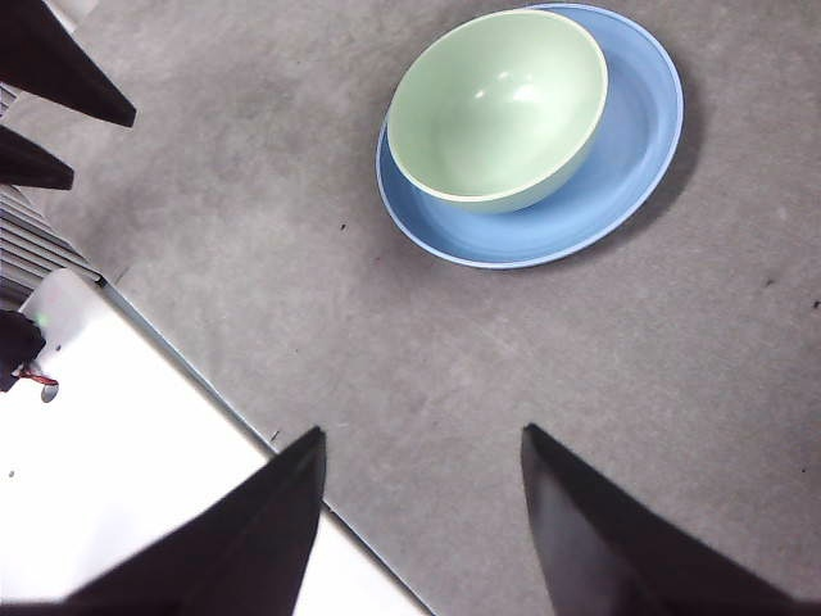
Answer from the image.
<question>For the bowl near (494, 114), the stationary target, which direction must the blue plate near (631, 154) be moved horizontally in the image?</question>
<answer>left</answer>
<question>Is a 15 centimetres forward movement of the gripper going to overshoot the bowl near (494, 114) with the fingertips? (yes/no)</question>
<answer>no</answer>
